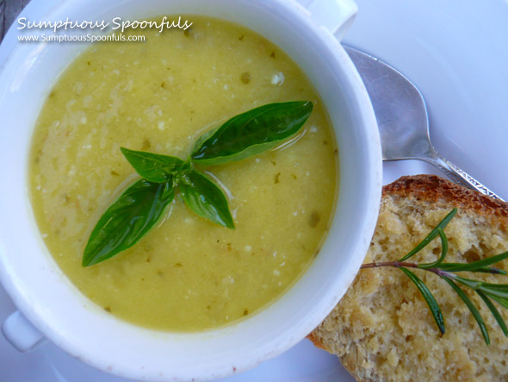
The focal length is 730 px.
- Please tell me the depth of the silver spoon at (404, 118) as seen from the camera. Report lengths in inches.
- 10.6 in
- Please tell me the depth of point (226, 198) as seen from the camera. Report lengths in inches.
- 8.7 in
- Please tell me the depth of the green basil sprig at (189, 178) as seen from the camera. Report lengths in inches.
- 8.5 in
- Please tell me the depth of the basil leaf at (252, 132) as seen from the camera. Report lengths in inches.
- 8.4 in
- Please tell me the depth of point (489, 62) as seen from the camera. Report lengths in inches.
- 10.4 in
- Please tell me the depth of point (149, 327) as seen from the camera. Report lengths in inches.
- 8.9 in
